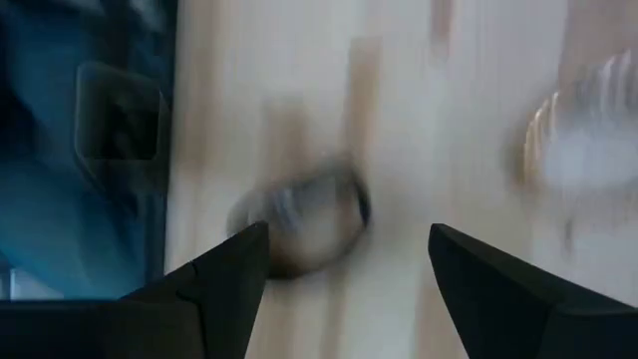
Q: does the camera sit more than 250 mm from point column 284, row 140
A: no
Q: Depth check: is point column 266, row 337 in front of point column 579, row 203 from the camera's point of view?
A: no
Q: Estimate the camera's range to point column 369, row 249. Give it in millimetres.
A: 159 mm
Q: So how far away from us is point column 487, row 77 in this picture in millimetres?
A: 142 mm
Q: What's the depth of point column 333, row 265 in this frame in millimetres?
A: 164 mm
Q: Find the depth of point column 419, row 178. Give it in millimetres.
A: 152 mm
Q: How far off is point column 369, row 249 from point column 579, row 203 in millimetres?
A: 91 mm
